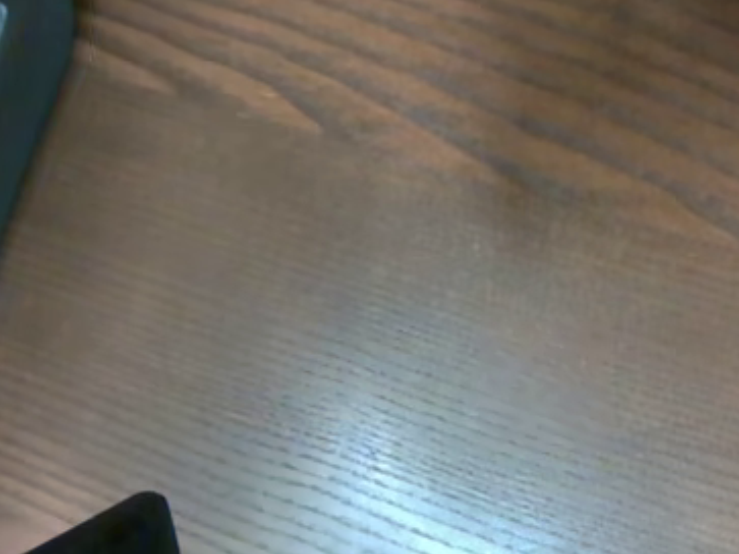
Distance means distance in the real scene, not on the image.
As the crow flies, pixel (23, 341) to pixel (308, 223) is 127 millimeters.
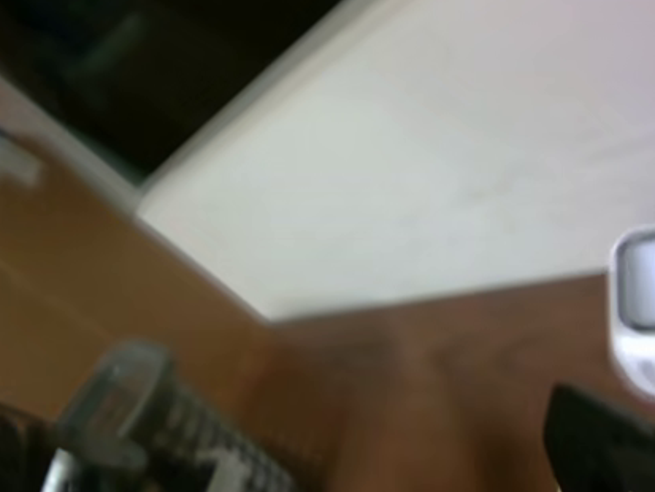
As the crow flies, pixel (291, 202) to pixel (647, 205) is 407 millimeters.
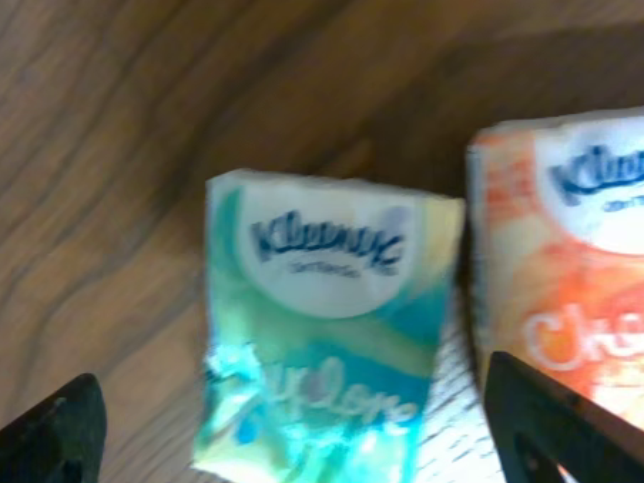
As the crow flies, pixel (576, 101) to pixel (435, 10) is 39 millimeters.
